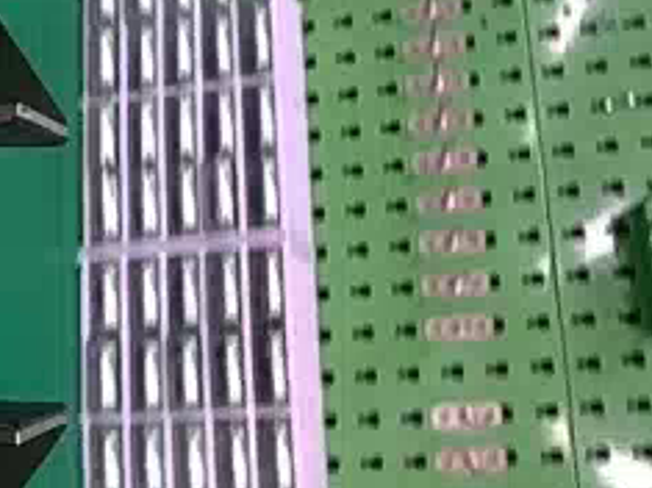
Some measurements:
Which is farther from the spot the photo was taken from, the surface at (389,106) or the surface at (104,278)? The surface at (389,106)
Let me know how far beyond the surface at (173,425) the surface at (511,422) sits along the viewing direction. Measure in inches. 3.9 inches
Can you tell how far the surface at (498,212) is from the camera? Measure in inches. 27.9 inches
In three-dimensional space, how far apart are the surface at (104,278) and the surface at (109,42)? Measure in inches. 9.9 inches
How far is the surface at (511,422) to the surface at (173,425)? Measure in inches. 14.5 inches
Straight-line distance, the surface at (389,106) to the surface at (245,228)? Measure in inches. 10.8 inches
